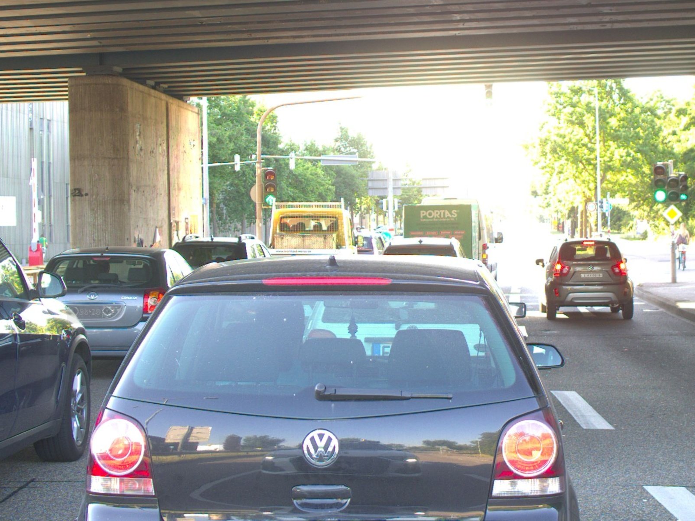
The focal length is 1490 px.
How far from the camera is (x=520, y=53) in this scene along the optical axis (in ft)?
98.1

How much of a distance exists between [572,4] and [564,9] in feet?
2.60

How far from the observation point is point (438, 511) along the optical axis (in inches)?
171

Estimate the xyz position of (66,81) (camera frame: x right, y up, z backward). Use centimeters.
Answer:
(-648, 409, -3444)

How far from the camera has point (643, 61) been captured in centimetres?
3219

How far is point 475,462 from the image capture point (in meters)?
4.44

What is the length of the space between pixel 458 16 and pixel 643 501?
16552 mm

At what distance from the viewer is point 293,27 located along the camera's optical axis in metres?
25.5

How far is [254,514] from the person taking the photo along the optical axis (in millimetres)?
4337

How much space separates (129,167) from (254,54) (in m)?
3.42

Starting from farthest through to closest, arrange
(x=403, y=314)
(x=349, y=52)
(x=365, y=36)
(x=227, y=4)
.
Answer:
(x=349, y=52), (x=365, y=36), (x=227, y=4), (x=403, y=314)

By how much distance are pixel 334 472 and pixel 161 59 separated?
89.1 ft

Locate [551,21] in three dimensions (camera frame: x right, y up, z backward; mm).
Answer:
(3457, 4025, -25159)

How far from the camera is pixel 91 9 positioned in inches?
895

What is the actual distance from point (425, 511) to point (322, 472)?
34 cm

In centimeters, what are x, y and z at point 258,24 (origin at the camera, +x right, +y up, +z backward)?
(-152, 398, -2530)

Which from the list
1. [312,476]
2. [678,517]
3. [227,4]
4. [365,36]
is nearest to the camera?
[312,476]

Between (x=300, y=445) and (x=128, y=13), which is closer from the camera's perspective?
(x=300, y=445)

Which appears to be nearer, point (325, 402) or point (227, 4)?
point (325, 402)

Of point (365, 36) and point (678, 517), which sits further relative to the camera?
point (365, 36)

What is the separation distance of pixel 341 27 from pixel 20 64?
8.88 m

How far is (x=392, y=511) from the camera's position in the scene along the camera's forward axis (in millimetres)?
4333

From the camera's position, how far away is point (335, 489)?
434 cm
